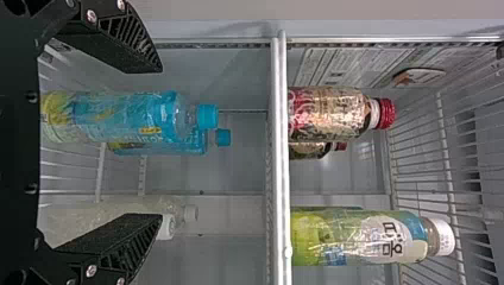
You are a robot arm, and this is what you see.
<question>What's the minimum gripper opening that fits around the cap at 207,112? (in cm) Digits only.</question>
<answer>2.4</answer>
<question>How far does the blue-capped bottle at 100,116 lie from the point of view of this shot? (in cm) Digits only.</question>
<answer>29.4</answer>
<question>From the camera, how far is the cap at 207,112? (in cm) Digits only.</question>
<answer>30.5</answer>
